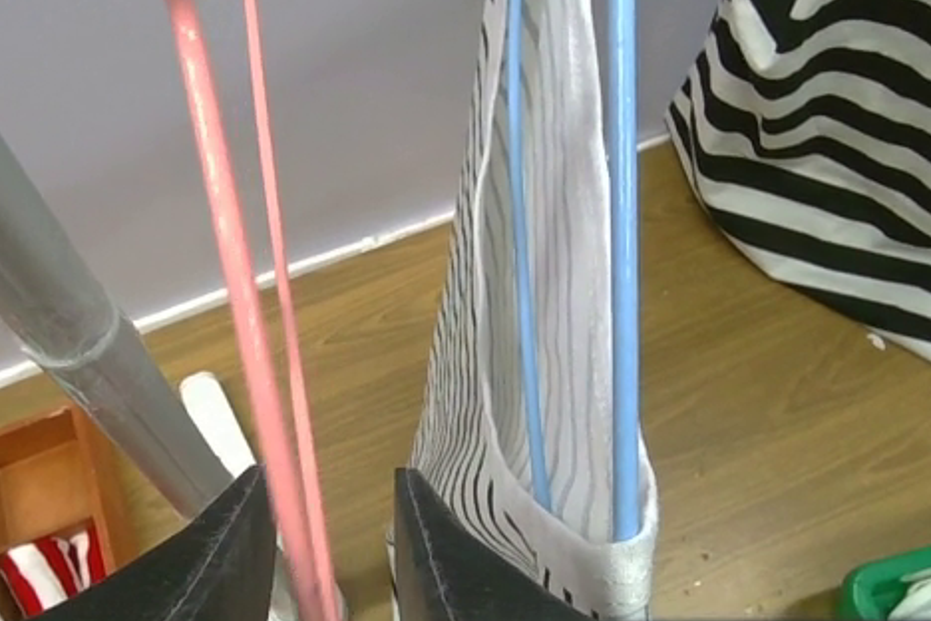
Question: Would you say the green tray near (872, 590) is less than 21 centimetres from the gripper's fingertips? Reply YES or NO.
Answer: NO

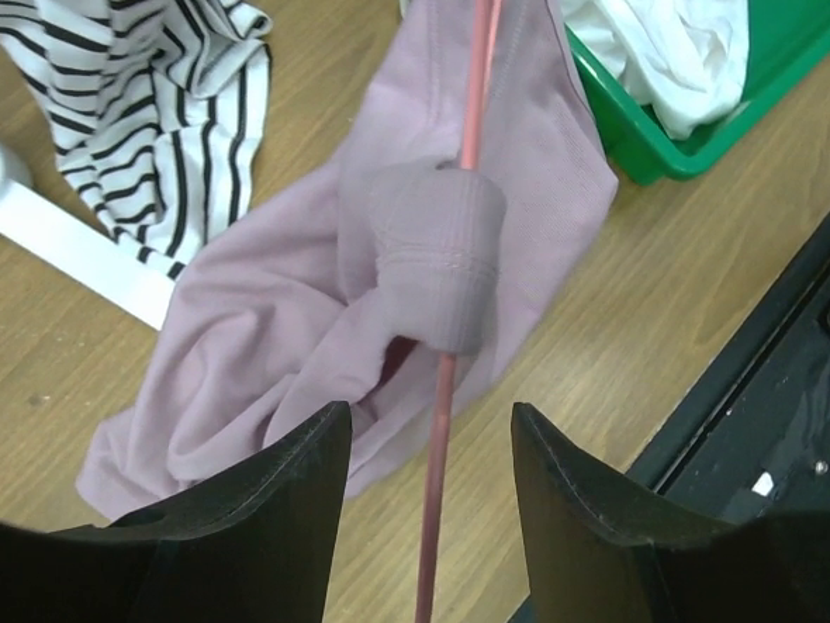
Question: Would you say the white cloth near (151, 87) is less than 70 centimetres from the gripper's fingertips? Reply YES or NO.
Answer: YES

